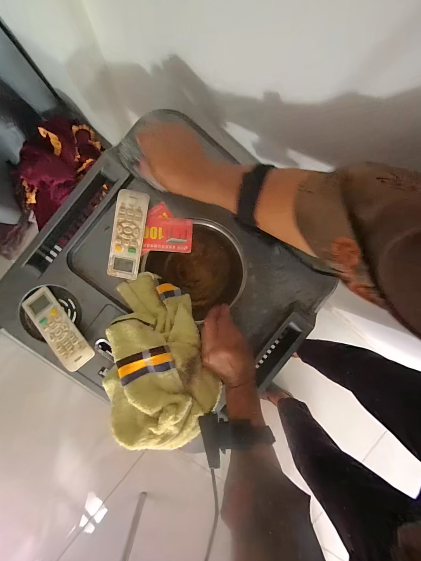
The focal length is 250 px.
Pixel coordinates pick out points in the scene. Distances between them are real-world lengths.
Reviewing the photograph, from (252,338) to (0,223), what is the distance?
2.858 ft

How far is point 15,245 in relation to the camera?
33.10 inches

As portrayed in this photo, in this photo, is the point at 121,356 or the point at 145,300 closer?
the point at 121,356

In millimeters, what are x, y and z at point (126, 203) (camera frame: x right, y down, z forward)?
(-127, -118, 384)

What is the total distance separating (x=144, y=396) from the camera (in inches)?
14.19

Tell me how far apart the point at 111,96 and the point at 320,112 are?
0.52 metres

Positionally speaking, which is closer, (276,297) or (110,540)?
(276,297)

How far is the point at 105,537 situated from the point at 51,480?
0.62m

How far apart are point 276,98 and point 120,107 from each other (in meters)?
0.48

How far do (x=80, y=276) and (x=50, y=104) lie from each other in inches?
22.32

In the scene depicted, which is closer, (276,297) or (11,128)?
(276,297)

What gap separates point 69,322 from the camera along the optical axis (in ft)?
1.24

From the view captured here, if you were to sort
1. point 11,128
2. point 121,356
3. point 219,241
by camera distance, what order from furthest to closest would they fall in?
point 11,128, point 219,241, point 121,356

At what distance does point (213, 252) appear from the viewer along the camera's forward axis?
51.0 cm

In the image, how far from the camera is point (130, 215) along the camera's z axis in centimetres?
38.4

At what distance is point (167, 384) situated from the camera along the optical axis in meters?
0.37

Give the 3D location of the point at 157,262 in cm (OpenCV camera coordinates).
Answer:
(-10.4, -3.6, 49.2)

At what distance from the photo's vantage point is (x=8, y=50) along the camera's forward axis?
0.52m

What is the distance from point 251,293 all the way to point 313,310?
0.384ft

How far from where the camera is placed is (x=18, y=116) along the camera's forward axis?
0.66m

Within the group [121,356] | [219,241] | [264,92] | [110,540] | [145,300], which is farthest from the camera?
[110,540]

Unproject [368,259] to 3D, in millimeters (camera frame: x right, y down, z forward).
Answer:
(119, -16, 190)

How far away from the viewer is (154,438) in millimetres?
356
